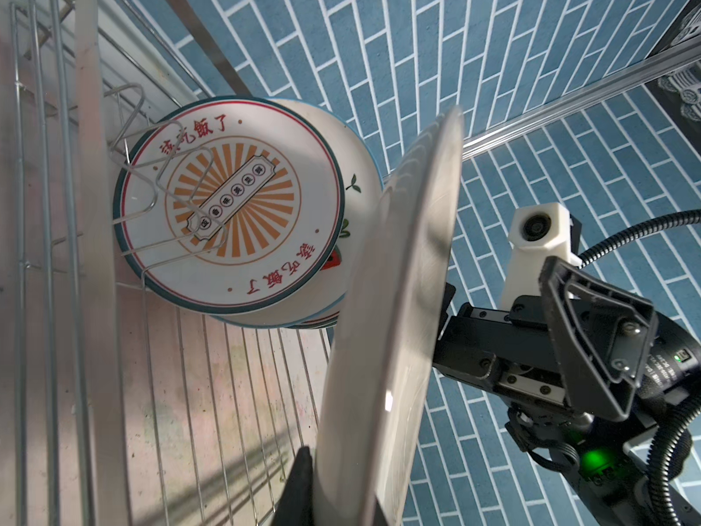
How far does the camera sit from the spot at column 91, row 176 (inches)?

4.1 inches

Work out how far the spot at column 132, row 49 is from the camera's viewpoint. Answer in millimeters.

333 millimeters

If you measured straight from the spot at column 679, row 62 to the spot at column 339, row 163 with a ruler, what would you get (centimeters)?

87.3 centimeters

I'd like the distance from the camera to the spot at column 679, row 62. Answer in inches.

28.2 inches

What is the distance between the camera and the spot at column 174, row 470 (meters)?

0.203 meters

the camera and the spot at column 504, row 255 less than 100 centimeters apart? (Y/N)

Y

